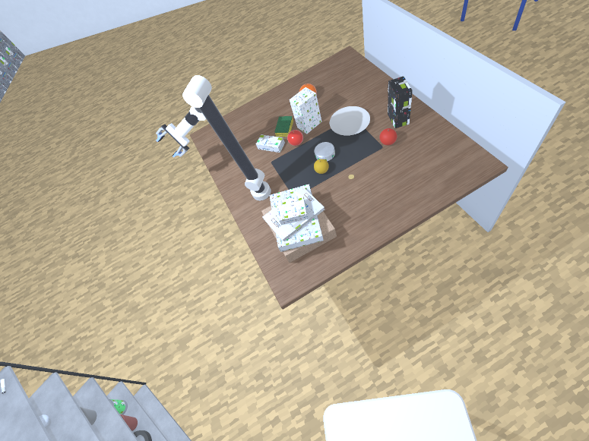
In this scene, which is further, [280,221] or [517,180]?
[517,180]

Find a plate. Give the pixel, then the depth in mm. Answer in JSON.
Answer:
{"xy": [349, 121], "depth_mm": 1495}

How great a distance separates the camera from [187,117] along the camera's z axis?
47.83 inches

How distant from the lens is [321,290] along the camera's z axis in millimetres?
1774

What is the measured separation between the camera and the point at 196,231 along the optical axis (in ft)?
7.053

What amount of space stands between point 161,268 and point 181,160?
34.15 inches

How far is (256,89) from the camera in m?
2.738

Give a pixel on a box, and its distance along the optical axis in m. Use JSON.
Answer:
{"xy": [399, 102], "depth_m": 1.305}

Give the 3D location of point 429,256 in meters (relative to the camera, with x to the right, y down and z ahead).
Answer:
(0.700, 0.185, 1.736)

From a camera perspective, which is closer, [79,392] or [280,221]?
[280,221]

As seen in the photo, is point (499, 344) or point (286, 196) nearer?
point (286, 196)

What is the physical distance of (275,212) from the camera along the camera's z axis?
1.205 meters

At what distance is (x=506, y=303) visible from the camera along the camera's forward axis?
1.547 metres

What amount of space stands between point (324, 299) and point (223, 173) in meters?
0.821

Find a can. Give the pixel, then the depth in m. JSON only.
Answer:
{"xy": [324, 151], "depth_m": 1.399}

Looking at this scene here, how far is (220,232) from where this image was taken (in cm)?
210.6

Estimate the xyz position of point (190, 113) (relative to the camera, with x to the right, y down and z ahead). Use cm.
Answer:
(-37.3, -38.4, 120.1)

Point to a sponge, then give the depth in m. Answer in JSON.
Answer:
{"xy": [283, 126], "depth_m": 1.533}

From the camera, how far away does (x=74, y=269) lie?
2.217m

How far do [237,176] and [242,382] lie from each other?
3.260 feet

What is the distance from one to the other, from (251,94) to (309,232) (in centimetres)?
193.9
